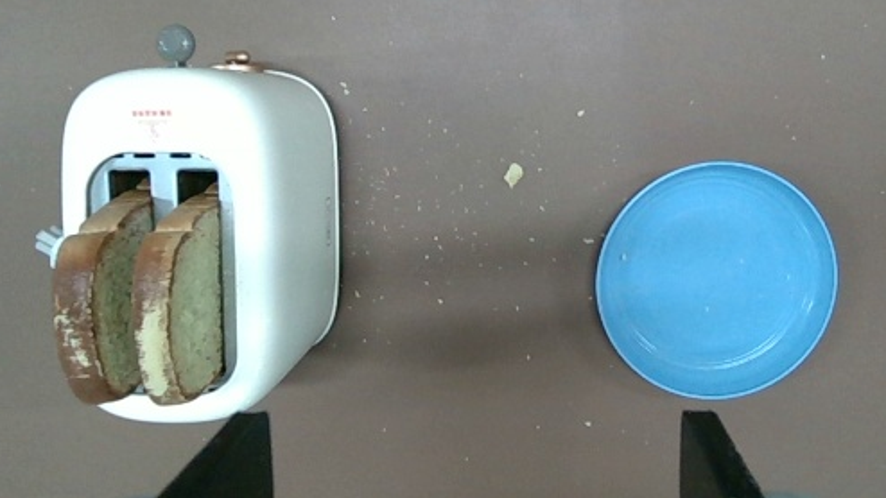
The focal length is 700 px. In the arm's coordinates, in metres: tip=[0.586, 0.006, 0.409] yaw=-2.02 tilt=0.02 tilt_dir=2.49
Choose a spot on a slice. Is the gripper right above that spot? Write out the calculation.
Slice: at (95, 258)
Where the gripper would land: (513, 182)
Gap right in the picture: about -0.212 m
Gap up in the picture: about -0.005 m
Picture right, in the arm's axes = (cos(yaw), sin(yaw)) = (cos(-2.02), sin(-2.02)) = (-0.434, -0.901)
Picture up, in the arm's axes = (-sin(yaw), cos(yaw)) = (0.901, -0.434)
Move = gap right * picture right + gap up * picture up = -0.212 * (-0.434, -0.901) + (-0.005) * (0.901, -0.434) = (0.088, 0.193) m
New position = tip + move = (0.586, 0.006) + (0.088, 0.193) = (0.674, 0.199) m
Distance to move = sqrt(0.088^2 + 0.193^2) = 0.212 m
Lined up (within 0.02 m)? 0.212 >= 0.02, so no
